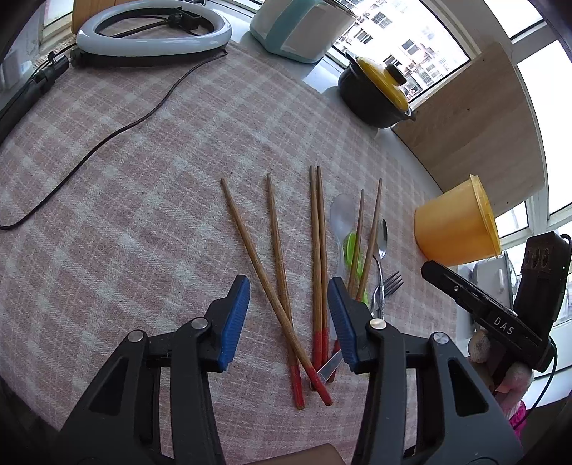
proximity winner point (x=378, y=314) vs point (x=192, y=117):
point (x=192, y=117)
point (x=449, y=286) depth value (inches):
5.7
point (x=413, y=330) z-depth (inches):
10.3
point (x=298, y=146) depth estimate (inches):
9.8
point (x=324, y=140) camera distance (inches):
11.0
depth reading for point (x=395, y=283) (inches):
10.0
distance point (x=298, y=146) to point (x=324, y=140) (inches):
2.1
